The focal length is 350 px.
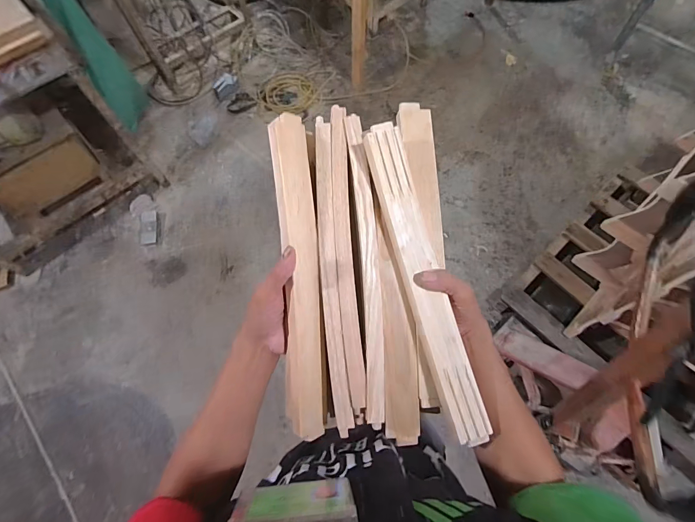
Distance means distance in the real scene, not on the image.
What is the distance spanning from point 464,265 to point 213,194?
4.351 feet

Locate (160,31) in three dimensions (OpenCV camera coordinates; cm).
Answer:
(-111.7, -137.0, 210.0)

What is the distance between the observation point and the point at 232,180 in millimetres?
1902

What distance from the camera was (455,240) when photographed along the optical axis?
65.38 inches

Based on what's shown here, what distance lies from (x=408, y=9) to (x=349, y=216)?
2538 mm

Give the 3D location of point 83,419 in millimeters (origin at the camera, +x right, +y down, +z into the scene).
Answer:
(-1081, 650, 1437)

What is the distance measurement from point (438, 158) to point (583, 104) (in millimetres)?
889

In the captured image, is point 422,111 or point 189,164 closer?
point 422,111

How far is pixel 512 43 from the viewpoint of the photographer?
226.7 cm

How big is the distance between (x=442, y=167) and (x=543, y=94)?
817 millimetres

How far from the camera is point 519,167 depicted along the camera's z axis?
189.8 centimetres

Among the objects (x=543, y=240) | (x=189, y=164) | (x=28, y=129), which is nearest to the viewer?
(x=28, y=129)

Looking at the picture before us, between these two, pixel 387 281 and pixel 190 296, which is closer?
pixel 387 281

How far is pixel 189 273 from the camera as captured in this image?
1.684 metres

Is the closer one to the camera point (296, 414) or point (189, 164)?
point (296, 414)

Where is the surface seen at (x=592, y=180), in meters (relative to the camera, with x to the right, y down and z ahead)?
(1.255, -0.410, 1.800)

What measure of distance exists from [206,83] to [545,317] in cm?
227.7

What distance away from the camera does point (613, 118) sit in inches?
80.50

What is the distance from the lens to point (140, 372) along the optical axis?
151.3cm

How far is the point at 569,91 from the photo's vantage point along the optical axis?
2.006 metres

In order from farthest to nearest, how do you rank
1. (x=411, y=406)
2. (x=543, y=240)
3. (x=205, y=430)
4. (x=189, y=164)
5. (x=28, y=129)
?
1. (x=189, y=164)
2. (x=543, y=240)
3. (x=28, y=129)
4. (x=411, y=406)
5. (x=205, y=430)

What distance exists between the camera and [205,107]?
6.827 feet

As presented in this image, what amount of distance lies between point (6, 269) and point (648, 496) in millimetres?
2328
